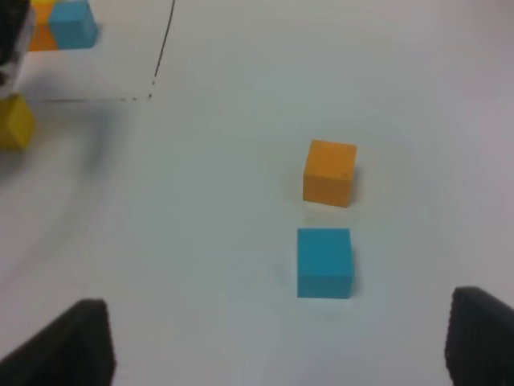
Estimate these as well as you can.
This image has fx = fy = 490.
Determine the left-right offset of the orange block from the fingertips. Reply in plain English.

For the orange block: 66 mm right.

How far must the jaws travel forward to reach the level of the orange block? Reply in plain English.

287 mm in the pointing direction.

